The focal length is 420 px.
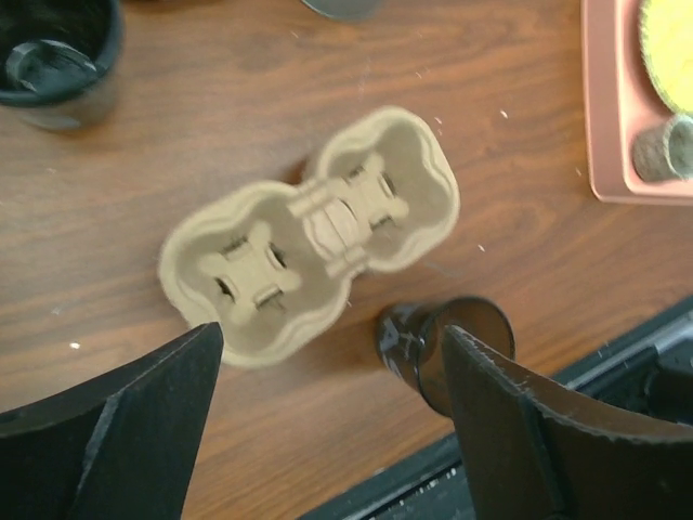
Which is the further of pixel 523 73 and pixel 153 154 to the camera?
pixel 523 73

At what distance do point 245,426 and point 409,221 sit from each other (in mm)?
206

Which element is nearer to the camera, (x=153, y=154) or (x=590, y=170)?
(x=153, y=154)

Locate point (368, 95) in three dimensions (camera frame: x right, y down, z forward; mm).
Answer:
(13, -147, 369)

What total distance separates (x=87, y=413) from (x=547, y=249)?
467 mm

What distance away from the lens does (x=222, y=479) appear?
32.4 cm

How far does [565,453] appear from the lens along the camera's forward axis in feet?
0.21

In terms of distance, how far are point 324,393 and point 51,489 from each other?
0.997 ft

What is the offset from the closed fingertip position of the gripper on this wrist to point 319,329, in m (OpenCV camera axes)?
(-0.014, 0.019, 0.128)

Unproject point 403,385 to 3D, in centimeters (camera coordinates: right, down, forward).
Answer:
(4.6, 11.2, 38.8)

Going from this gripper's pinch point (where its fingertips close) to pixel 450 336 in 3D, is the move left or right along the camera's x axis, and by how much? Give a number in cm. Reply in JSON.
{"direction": "right", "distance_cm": 3.9}

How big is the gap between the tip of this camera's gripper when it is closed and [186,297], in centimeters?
12.9

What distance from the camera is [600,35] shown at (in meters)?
0.46

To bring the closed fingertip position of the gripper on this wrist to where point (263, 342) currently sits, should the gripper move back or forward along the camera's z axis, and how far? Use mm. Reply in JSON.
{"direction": "forward", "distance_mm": 120}

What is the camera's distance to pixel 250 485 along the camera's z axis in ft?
1.09

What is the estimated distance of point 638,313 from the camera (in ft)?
1.72

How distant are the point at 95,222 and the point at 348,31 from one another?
0.832 ft

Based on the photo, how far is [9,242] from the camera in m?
0.27

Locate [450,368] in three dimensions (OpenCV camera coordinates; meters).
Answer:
(0.031, 0.033, 0.132)

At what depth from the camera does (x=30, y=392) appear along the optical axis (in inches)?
10.77

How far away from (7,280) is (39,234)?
0.03 meters

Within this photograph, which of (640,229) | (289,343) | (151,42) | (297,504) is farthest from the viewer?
(640,229)

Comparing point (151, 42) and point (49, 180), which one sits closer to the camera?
point (49, 180)

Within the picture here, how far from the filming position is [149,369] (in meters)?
0.10

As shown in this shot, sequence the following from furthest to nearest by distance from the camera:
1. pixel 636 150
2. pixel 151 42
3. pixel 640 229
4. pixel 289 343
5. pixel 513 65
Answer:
pixel 640 229 > pixel 636 150 > pixel 513 65 > pixel 151 42 > pixel 289 343

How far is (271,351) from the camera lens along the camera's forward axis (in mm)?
264

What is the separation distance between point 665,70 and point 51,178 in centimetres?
63.2
